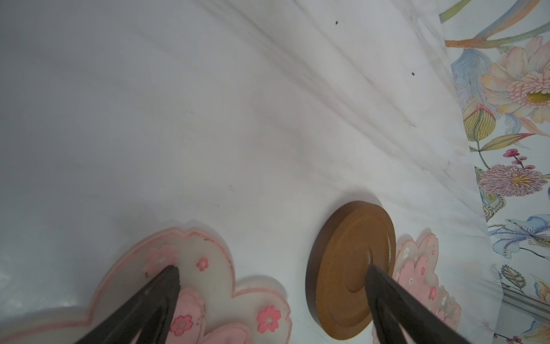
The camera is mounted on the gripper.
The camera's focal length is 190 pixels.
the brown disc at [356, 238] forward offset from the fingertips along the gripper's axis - 5.8 cm
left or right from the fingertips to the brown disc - right
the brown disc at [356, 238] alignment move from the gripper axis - right by 7.2 cm, down by 3.5 cm
